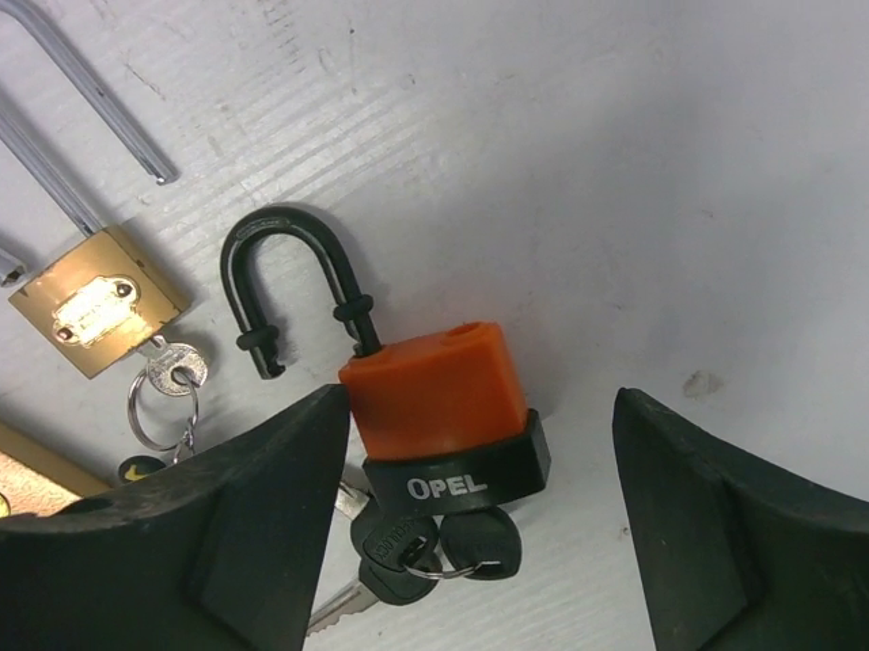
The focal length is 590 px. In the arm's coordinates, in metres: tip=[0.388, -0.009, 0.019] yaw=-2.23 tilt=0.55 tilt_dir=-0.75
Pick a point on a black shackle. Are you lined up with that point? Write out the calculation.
Black shackle: at (277, 220)
Where the gripper would land: (479, 396)
Offset right in the image ≈ -0.049 m
Offset up in the image ≈ 0.043 m
Image right, in the arm's axes = (cos(yaw), sin(yaw)) = (cos(-2.23), sin(-2.23)) = (-0.612, -0.790)
Image up, in the arm's axes = (-sin(yaw), cos(yaw)) = (0.790, -0.612)
Move = offset right × image right + offset up × image up = -0.049 × (-0.612, -0.790) + 0.043 × (0.790, -0.612) = (0.064, 0.012) m
Goal = tip + move = (0.388, -0.009) + (0.064, 0.012) = (0.452, 0.003) m
Length of the move = √(0.064² + 0.012²) = 0.065 m
Lined up (within 0.02 m)? 0.065 ≥ 0.02, so no
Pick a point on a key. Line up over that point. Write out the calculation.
Key: at (481, 541)
Where the gripper would land: (479, 396)
Offset right in the image ≈ 0.000 m
Offset up in the image ≈ -0.041 m
Image right, in the arm's axes = (cos(yaw), sin(yaw)) = (cos(-2.23), sin(-2.23)) = (-0.612, -0.790)
Image up, in the arm's axes = (-sin(yaw), cos(yaw)) = (0.790, -0.612)
Move = offset right × image right + offset up × image up = 0.000 × (-0.612, -0.790) + (-0.041) × (0.790, -0.612) = (-0.032, 0.025) m
Goal = tip + move = (0.388, -0.009) + (-0.032, 0.025) = (0.356, 0.016) m
Length of the move = √((-0.032)² + 0.025²) = 0.041 m
Lined up before the move (within 0.02 m)? 0.041 ≥ 0.02, so no
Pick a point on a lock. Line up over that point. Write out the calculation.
Lock: at (450, 426)
Where the gripper would land: (479, 396)
Offset right in the image ≈ -0.008 m
Offset up in the image ≈ -0.003 m
Image right, in the arm's axes = (cos(yaw), sin(yaw)) = (cos(-2.23), sin(-2.23)) = (-0.612, -0.790)
Image up, in the arm's axes = (-sin(yaw), cos(yaw)) = (0.790, -0.612)
Move = offset right × image right + offset up × image up = -0.008 × (-0.612, -0.790) + (-0.003) × (0.790, -0.612) = (0.003, 0.008) m
Goal = tip + move = (0.388, -0.009) + (0.003, 0.008) = (0.391, -0.001) m
Length of the move = √(0.003² + 0.008²) = 0.009 m
Lined up before the move (within 0.02 m)? 0.009 < 0.02, so yes
